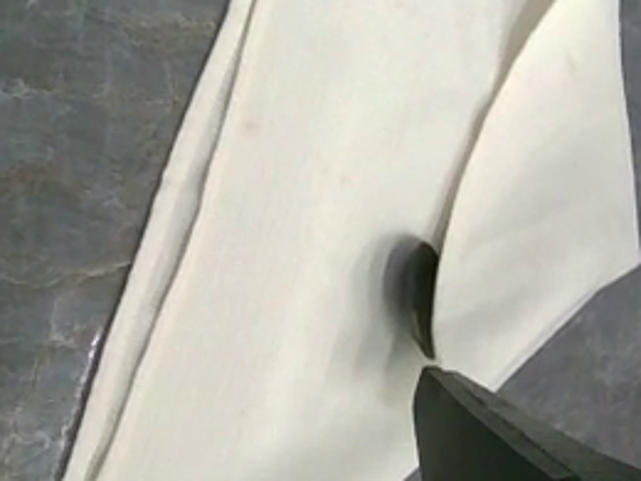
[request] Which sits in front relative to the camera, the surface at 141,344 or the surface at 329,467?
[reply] The surface at 141,344 is nearer.
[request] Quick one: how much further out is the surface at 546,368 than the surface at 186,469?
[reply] About 0.19 m further away.
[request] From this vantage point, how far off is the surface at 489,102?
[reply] Roughly 0.47 m from the viewpoint.
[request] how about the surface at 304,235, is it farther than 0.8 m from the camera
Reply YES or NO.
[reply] NO
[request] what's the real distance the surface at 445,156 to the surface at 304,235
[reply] About 0.09 m apart.
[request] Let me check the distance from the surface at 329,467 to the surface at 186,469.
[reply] It comes to 0.08 m.
